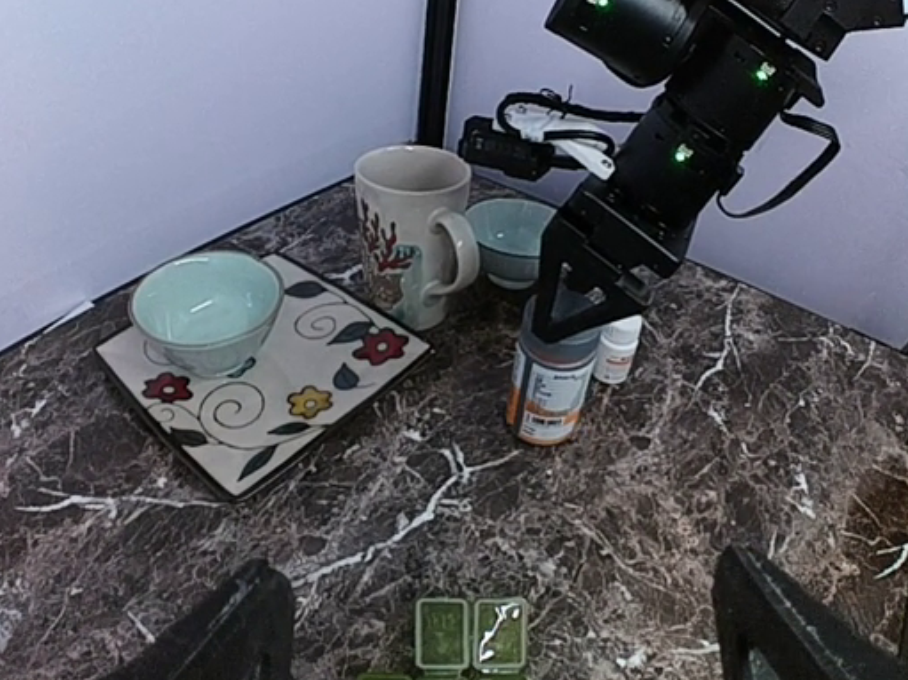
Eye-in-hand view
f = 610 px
[INFO] the mug at column 402, row 205 length estimate: 6.0 inches.
[INFO] 3D distance between the mug at column 402, row 205 and the pale green bowl at column 208, row 306: 7.0 inches.
[INFO] d(the white bottle at column 619, row 341, the floral-patterned tray at column 334, row 354): 8.8 inches.
[INFO] the pale green bowl at column 208, row 306 observed depth: 17.7 inches.
